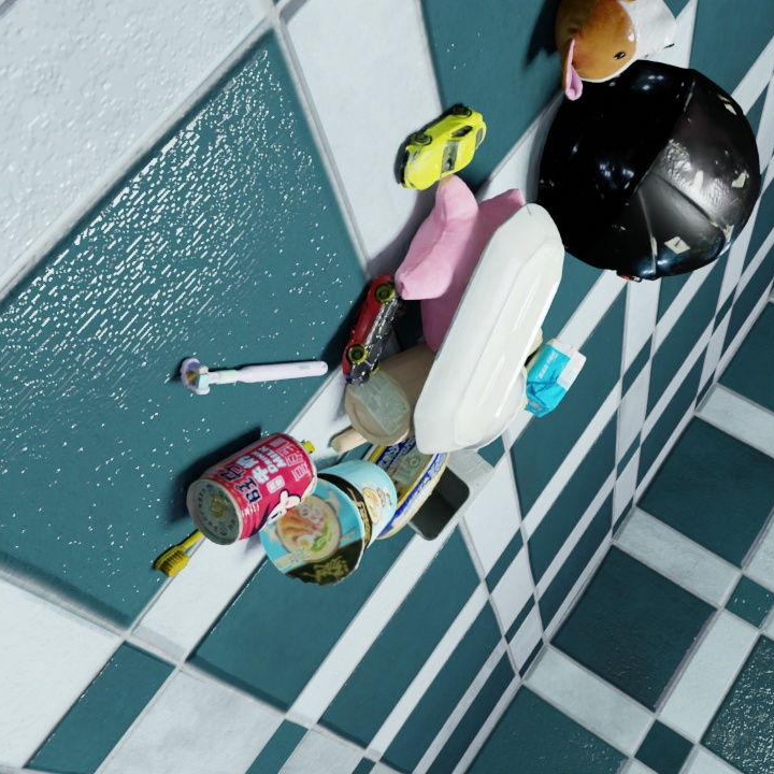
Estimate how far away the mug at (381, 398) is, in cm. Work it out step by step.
Edge pixels: (424, 344), (332, 448)
Physical size ≈ 14.0 cm
Size in the image = √((424 − 332)² + (448 − 344)²) = 139 px
Focal length ≈ 990 px
Distance from the camera = focal length × physical size / size in the image = 990 × 14.0 / 139 = 99.7 cm
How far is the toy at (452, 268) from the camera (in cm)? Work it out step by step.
Edge pixels: (519, 189), (427, 346)
Physical size ≈ 17.4 cm
Size in the image = √((519 − 427)² + (346 − 189)²) = 182 px
Distance from the camera = focal length × physical size / size in the image = 990 × 17.4 / 182 = 94.6 cm
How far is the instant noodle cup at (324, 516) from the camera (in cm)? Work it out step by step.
Edge pixels: (284, 573), (386, 471)
Physical size ≈ 14.2 cm
Size in the image = √((386 − 284)² + (573 − 471)²) = 144 px
Distance from the camera = focal length × physical size / size in the image = 990 × 14.2 / 144 = 97.6 cm
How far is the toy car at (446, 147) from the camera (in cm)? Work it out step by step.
Edge pixels: (396, 179), (484, 119)
Physical size ≈ 9.2 cm
Size in the image = √((484 − 396)² + (179 − 119)²) = 107 px
Distance from the camera = focal length × physical size / size in the image = 990 × 9.2 / 107 = 85.1 cm
